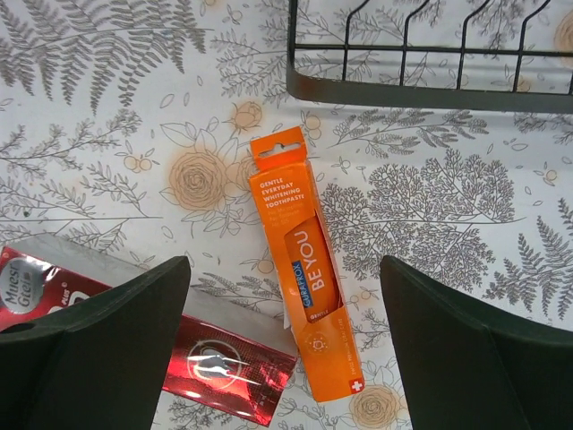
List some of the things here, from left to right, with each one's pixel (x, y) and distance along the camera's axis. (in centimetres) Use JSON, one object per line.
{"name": "red toothpaste box", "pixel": [226, 356], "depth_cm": 22.4}
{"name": "orange toothpaste box", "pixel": [285, 194], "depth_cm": 22.0}
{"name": "black wire rack", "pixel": [300, 86], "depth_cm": 18.4}

